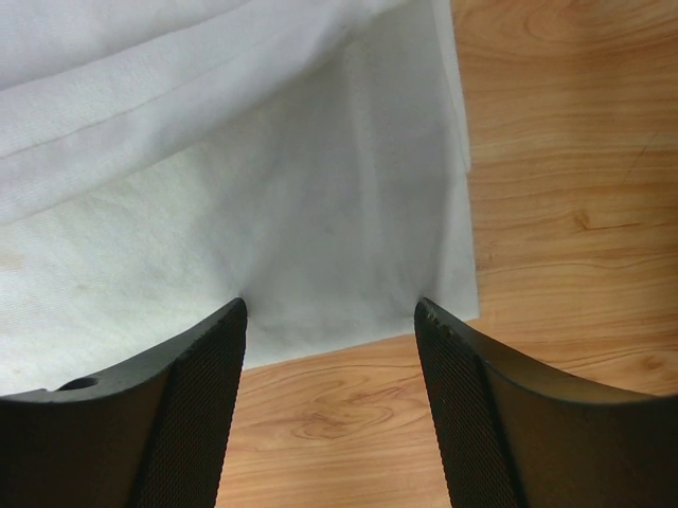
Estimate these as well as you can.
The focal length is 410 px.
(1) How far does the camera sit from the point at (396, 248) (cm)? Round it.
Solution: 14 cm
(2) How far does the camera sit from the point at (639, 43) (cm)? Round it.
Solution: 12 cm
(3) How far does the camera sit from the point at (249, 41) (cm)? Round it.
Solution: 11 cm
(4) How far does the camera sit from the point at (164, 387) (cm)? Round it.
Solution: 8 cm
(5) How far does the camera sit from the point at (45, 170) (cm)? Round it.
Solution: 12 cm
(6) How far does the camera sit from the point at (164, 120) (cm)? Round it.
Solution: 12 cm
